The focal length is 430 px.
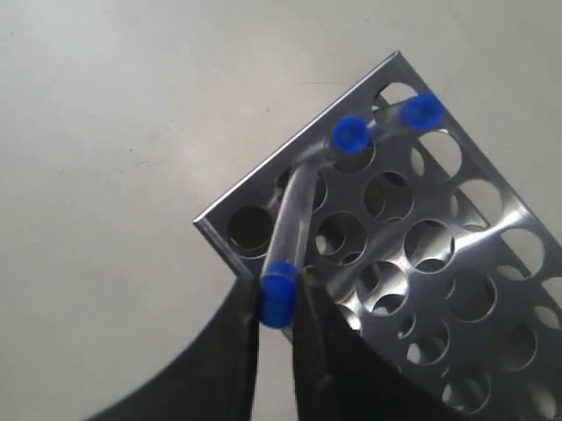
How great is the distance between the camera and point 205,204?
259 millimetres

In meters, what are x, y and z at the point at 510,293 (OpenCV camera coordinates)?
(0.093, 0.041, 0.177)

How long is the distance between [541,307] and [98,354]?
8.90 inches

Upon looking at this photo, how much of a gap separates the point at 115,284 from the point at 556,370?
8.73 inches

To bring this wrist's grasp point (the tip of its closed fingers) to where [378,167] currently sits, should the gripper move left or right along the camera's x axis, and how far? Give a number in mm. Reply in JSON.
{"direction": "right", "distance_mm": 39}

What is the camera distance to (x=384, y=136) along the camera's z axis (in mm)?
168

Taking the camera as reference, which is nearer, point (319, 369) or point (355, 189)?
point (319, 369)

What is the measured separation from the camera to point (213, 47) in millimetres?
267

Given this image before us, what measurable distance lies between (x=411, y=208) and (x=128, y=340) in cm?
17.7

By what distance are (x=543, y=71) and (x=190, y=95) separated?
0.738 ft

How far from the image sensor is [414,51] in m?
0.275

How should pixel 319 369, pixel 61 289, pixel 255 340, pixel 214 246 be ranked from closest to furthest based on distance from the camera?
pixel 319 369 < pixel 255 340 < pixel 214 246 < pixel 61 289

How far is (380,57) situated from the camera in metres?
0.273

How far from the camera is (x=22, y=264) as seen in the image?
0.819 ft

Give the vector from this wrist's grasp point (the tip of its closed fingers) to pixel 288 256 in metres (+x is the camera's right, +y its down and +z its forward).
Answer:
(0.003, -0.013, 0.005)

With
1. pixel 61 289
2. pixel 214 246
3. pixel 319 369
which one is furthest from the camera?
pixel 61 289

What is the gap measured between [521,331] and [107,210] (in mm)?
219

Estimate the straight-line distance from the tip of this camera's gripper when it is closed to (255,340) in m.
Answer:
0.021

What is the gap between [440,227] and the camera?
0.177 meters

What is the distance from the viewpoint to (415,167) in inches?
6.94

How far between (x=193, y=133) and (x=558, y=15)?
0.248 meters

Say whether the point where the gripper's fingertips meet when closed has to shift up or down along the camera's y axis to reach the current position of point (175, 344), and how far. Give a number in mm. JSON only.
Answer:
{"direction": "down", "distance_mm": 56}

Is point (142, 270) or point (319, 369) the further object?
point (142, 270)

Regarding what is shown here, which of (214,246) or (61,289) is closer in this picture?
(214,246)

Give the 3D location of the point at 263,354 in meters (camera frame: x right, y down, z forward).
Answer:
(-0.009, 0.095, 0.255)

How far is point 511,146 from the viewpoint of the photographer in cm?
27.4

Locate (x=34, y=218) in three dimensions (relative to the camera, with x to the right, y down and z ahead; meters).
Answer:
(-0.142, 0.015, 0.252)
